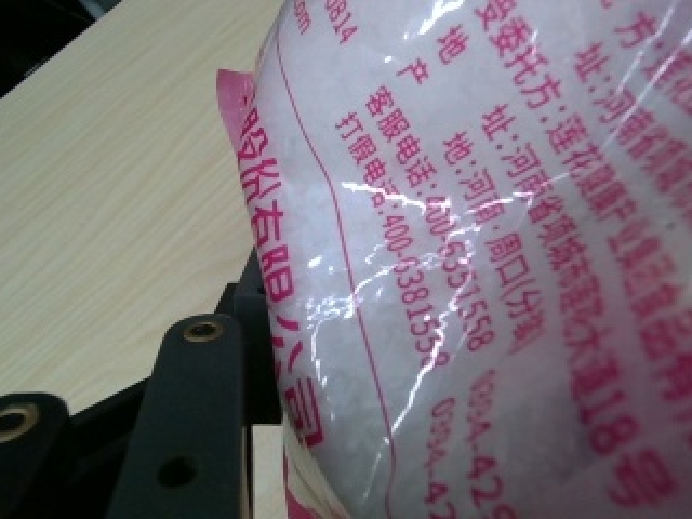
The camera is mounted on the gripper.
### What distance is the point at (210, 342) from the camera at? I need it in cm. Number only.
7.5

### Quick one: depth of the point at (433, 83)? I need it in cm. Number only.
8.2

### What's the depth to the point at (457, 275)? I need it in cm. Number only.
7.3

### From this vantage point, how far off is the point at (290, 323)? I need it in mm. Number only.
78

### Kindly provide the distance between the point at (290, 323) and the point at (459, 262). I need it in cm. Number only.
2.9

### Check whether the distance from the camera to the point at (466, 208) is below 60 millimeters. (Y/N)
N

